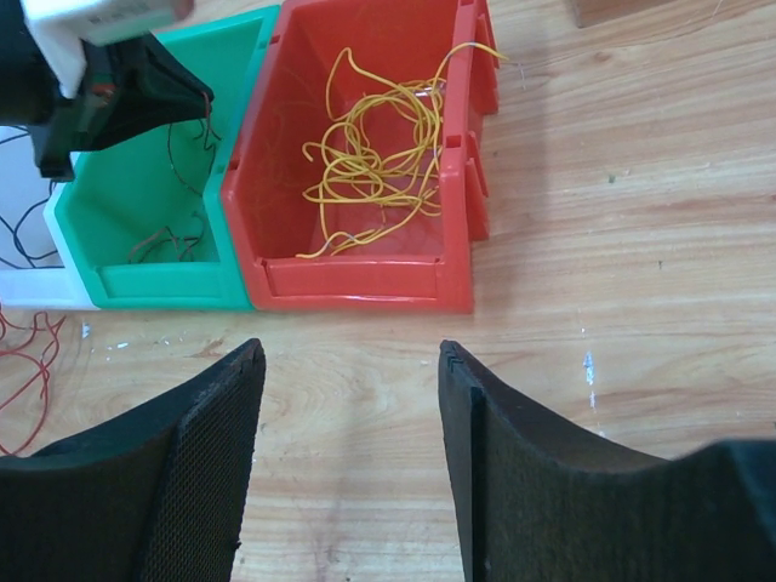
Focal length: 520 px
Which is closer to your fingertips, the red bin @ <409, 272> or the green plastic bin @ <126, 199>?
Between the green plastic bin @ <126, 199> and the red bin @ <409, 272>, the end-of-arm tool is nearest to the red bin.

